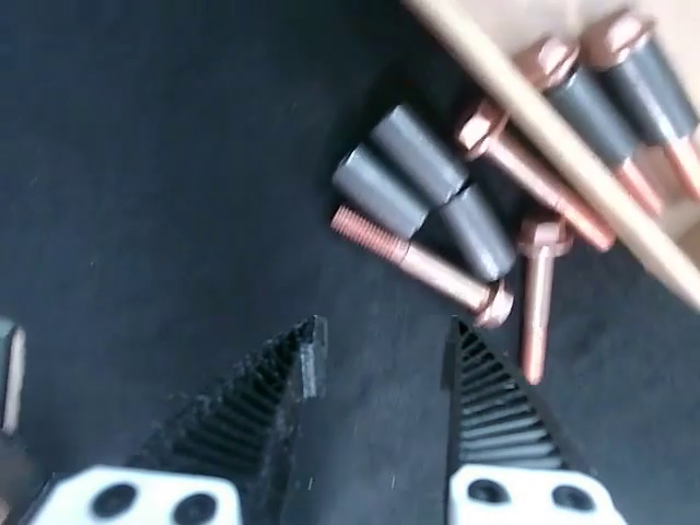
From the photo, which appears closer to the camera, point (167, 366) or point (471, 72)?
point (471, 72)

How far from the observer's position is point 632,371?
216mm

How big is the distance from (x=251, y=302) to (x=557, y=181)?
0.126 m

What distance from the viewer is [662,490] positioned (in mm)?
241

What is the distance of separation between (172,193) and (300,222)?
49mm

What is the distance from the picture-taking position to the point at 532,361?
0.683 ft

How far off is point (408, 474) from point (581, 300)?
115 millimetres

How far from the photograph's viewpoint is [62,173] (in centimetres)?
18.2

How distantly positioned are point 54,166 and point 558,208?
0.603 ft

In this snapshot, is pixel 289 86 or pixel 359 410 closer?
pixel 289 86

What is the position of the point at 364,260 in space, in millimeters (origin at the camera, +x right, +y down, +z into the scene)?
(1, -1, 197)

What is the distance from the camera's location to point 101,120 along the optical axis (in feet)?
0.576

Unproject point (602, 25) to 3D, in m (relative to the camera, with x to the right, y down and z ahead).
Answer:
(0.076, -0.075, 0.157)

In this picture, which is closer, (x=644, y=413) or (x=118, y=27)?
(x=118, y=27)

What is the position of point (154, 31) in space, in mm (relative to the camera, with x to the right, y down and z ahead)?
(-69, -77, 165)

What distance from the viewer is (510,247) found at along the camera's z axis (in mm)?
186

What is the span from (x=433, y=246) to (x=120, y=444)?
0.170 meters

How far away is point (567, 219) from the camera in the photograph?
0.180 metres

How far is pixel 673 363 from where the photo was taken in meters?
0.214

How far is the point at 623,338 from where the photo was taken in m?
0.210
